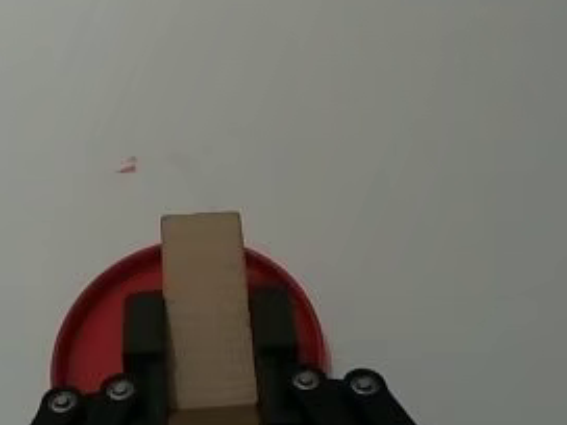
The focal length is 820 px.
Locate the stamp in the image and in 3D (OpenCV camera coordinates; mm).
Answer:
(207, 336), at (-16, 25, 169)

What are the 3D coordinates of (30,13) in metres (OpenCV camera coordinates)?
(-0.086, -0.068, 0.268)

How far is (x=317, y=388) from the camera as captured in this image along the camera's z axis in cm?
15.6

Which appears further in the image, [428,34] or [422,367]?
[428,34]

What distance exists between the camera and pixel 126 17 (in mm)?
264

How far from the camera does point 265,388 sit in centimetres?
16.0

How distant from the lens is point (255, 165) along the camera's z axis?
9.20 inches

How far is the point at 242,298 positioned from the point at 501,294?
7.2cm

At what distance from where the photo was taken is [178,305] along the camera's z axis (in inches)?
6.74

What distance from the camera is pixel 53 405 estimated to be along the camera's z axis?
148 mm

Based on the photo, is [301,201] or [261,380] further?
[301,201]

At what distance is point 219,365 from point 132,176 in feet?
0.277

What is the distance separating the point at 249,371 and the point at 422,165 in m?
0.091

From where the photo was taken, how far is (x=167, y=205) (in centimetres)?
22.9

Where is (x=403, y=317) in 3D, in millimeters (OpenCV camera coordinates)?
(28, 25, 210)

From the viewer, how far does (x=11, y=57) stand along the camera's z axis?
25.8 cm

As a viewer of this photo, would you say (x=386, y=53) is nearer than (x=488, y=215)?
No

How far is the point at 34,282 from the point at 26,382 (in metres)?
0.027
